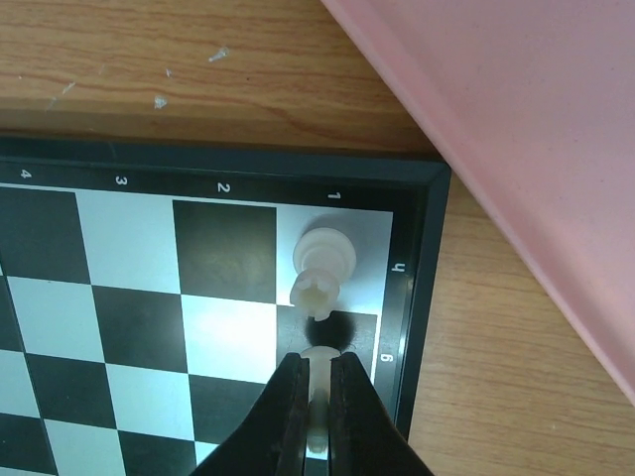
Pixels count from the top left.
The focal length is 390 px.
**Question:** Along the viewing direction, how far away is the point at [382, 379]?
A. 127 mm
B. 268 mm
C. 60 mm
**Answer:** A

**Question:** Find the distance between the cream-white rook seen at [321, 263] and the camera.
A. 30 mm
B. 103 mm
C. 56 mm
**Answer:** B

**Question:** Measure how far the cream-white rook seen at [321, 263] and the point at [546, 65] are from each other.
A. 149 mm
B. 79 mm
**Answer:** B

